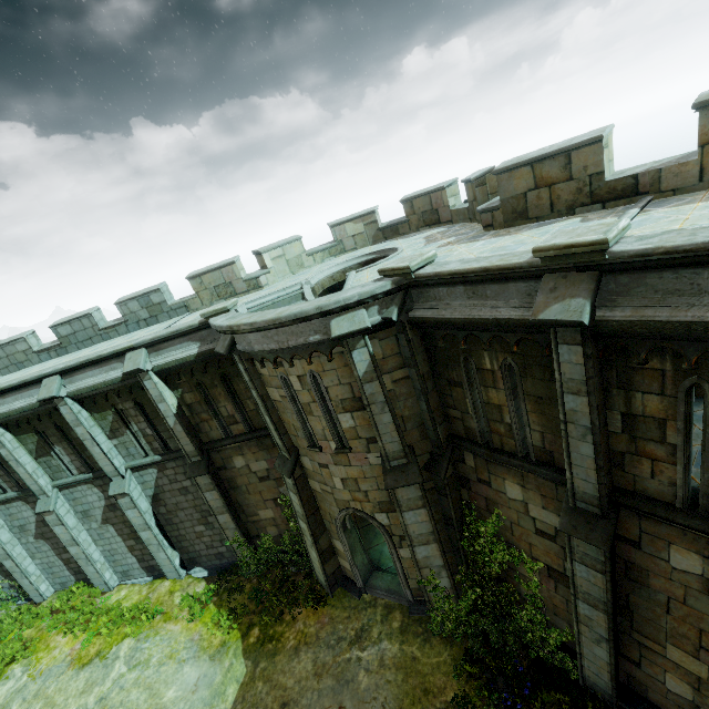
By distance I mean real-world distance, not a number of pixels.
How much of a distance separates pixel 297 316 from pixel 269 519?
1026 cm

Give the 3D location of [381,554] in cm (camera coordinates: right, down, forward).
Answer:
(105, 773, 1370)

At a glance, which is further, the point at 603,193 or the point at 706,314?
the point at 603,193

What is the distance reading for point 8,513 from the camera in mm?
15758

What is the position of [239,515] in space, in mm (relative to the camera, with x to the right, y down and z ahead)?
(-4705, 6614, 14547)

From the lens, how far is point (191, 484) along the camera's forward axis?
14273 millimetres

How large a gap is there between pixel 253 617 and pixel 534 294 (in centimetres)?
1443

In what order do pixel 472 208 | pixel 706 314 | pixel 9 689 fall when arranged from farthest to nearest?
pixel 9 689 → pixel 472 208 → pixel 706 314

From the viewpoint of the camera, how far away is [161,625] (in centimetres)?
1366

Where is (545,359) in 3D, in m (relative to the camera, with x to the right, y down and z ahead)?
(3.45, 0.09, 6.39)

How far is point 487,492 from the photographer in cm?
921

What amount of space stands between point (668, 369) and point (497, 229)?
5770 millimetres

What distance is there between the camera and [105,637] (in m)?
13.7

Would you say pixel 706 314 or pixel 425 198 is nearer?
pixel 706 314

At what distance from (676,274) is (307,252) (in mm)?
13817

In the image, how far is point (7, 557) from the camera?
15898 mm

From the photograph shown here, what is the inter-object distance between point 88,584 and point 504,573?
1865 cm

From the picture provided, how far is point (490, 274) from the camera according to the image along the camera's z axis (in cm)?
612

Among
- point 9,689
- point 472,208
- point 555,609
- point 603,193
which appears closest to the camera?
point 603,193

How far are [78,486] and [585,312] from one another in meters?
18.9

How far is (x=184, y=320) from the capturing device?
13898mm

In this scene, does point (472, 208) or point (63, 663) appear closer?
point (472, 208)

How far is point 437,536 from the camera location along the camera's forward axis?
31.8ft
